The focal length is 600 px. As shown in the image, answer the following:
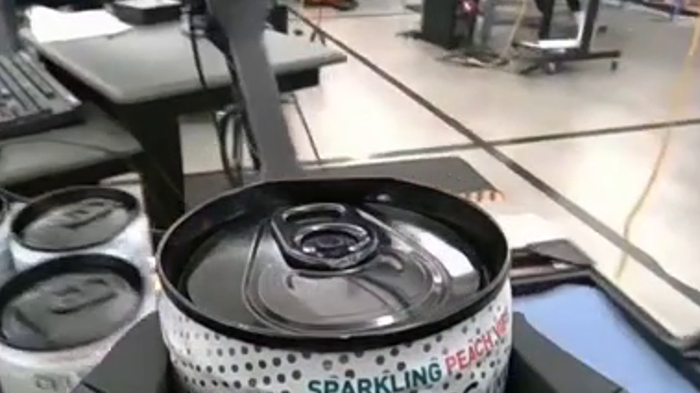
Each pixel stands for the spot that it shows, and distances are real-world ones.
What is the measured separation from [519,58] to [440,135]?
186.1 centimetres

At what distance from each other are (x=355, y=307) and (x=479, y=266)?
2.3 centimetres

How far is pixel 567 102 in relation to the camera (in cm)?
436.5

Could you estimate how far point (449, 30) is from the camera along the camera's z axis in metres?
5.615

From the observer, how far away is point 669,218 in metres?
2.939

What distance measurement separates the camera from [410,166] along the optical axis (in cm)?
334.1

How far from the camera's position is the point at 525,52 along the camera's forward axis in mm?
5247

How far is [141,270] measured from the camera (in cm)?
21.2

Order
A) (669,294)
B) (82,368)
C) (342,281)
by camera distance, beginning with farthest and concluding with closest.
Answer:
(669,294) → (82,368) → (342,281)

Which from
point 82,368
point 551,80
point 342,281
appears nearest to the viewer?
point 342,281

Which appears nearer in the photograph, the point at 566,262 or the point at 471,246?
the point at 471,246

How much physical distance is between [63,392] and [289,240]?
129 millimetres

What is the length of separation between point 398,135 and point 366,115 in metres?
0.407

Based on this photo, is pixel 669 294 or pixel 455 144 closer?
pixel 669 294

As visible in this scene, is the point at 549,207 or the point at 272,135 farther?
the point at 549,207

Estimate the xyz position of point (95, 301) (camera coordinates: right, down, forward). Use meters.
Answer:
(-0.087, 0.036, 0.195)

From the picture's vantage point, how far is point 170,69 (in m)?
1.033

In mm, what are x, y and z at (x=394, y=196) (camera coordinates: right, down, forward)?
(7, 0, 108)

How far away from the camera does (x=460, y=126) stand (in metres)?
3.921

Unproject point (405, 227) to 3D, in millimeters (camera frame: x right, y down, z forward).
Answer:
(9, 5, 102)

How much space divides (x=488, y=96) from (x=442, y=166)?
1324 mm

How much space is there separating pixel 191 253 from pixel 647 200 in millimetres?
3327

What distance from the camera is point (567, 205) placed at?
300.7 centimetres
